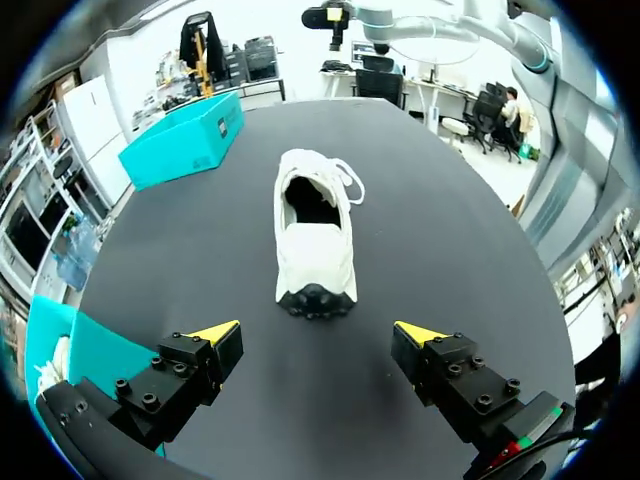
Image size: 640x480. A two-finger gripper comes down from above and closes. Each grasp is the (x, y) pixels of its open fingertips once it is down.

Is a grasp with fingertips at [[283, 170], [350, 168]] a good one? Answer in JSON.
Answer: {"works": false, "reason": "off_balance"}

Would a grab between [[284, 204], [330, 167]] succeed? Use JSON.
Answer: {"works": false, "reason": "slips"}

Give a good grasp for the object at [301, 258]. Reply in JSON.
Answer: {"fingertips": [[273, 193], [349, 188]]}

